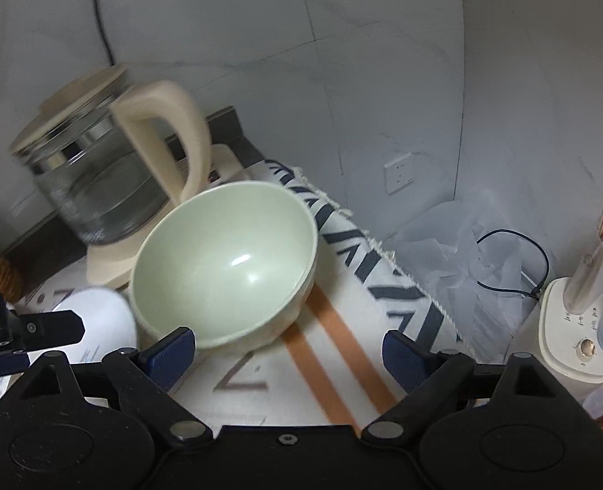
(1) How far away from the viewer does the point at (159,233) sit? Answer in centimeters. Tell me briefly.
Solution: Relative to the camera, the point at (159,233) sits at a depth of 27.7 cm.
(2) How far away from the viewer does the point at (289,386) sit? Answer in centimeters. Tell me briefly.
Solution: Relative to the camera, the point at (289,386) sits at a depth of 23.8 cm.
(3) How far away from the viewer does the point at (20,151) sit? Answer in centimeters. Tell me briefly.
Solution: Relative to the camera, the point at (20,151) sits at a depth of 22.3 cm.
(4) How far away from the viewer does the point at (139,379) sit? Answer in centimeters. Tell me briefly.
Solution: Relative to the camera, the point at (139,379) sits at a depth of 7.1 cm.
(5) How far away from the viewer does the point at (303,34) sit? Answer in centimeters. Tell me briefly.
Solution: Relative to the camera, the point at (303,34) sits at a depth of 45.7 cm.
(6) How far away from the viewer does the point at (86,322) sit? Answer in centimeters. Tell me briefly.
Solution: Relative to the camera, the point at (86,322) sits at a depth of 30.3 cm.
